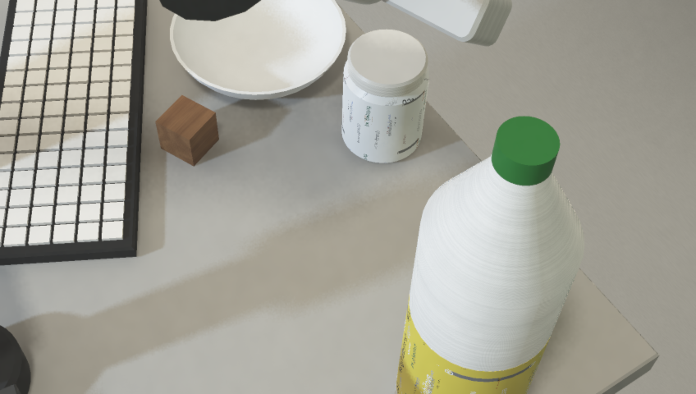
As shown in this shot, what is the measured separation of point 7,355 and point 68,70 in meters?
0.296

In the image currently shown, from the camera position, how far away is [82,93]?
85.1cm

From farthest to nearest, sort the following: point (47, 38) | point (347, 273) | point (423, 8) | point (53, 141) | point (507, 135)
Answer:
point (47, 38) → point (53, 141) → point (347, 273) → point (423, 8) → point (507, 135)

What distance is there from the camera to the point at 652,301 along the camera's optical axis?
5.589 ft

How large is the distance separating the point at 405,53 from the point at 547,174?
13.39 inches

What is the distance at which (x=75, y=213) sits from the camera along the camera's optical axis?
0.776 m

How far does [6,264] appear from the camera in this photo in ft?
2.504

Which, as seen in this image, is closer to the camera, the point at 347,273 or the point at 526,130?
the point at 526,130

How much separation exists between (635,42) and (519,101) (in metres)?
0.323

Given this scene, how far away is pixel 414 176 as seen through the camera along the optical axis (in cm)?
82.8

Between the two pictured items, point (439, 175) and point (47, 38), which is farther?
point (47, 38)

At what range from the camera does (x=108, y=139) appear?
0.822 meters

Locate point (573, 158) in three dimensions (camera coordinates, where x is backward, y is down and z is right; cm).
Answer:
(-188.9, -7.5, 44.3)

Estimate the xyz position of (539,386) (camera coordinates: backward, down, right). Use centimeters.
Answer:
(-71.6, 14.1, 14.3)

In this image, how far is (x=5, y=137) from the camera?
82.0 centimetres

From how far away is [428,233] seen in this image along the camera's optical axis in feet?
1.662

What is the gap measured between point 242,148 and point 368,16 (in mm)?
1322
